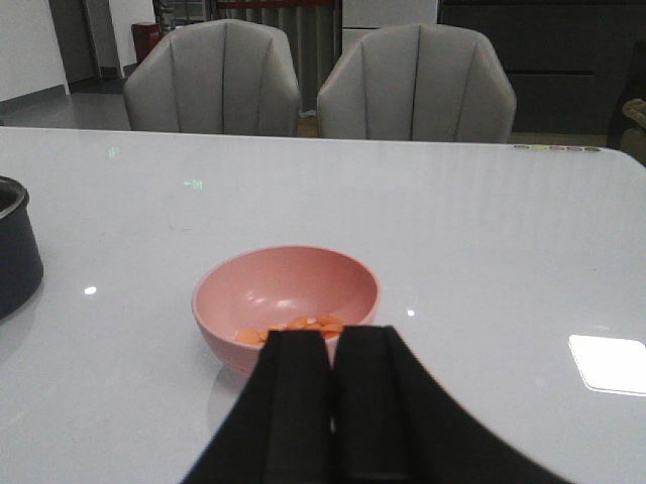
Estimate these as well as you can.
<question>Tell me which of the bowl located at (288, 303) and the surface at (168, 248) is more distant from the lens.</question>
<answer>The surface at (168, 248).</answer>
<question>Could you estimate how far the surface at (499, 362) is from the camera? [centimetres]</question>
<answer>37.4 cm.</answer>
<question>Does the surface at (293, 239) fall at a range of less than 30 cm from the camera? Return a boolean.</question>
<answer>False</answer>
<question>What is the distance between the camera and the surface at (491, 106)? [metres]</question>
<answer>1.167 m.</answer>
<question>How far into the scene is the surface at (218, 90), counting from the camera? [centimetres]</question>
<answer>137.0 cm.</answer>
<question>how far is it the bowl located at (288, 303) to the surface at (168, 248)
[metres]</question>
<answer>0.186 m.</answer>
